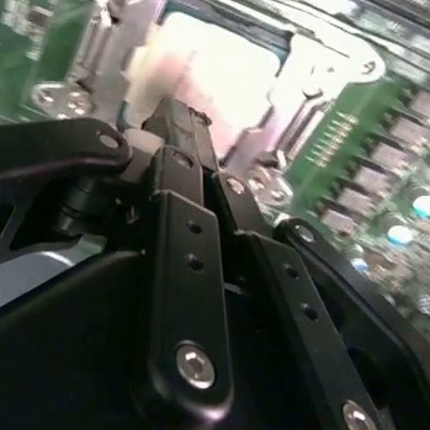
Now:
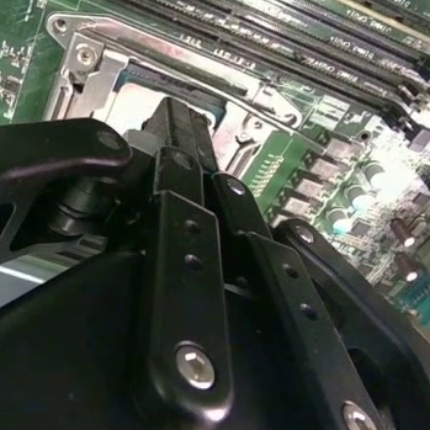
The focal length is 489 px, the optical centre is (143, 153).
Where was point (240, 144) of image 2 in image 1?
[307, 98]
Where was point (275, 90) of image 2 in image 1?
[353, 29]
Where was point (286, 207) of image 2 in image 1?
[357, 180]
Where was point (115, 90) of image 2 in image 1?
[158, 22]
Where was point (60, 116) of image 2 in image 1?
[93, 54]
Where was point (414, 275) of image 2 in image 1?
out of view
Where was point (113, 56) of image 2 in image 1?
out of view
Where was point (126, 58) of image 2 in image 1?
out of view
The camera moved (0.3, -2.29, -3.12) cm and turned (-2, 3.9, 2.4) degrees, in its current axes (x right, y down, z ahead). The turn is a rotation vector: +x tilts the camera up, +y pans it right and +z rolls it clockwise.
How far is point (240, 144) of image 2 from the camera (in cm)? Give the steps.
Same point in image 1: (307, 98)
Lens distortion: small
Corrected for the turn = (307, 98) rotated by (2, -3.9, -2.4) degrees = (269, 76)
Disparity in y = 76 − 144 = -68 px
Pixels from centre = 76 − 153 = -77 px
Depth = (focal length × move down − pixels from centre × move ahead) / disparity = (489 × (-2.29) − (-77) × (-3.12)) / (-68) = (-1119.81 − 240.24) / (-68) = -1360.05 / (-68) = 20.0 cm
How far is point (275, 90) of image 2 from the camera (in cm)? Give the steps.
Same point in image 1: (353, 29)
Lens distortion: small
Corrected for the turn = (353, 29) rotated by (2, -3.9, -2.4) degrees = (311, 6)
Disparity in y = 6 − 90 = -84 px
Pixels from centre = 6 − 153 = -147 px
Depth = (focal length × move down − pixels from centre × move ahead) / disparity = (489 × (-2.29) − (-147) × (-3.12)) / (-84) = (-1119.81 − 458.64) / (-84) = -1578.45 / (-84) = 18.8 cm
